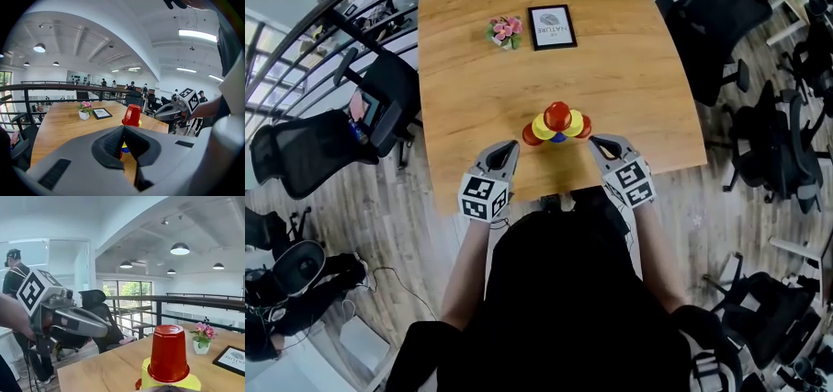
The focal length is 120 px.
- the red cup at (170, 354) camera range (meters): 0.14
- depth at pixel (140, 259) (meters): 6.20
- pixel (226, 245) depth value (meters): 3.94
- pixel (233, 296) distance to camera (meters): 4.05
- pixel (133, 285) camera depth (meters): 6.80
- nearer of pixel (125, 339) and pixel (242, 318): pixel (125, 339)
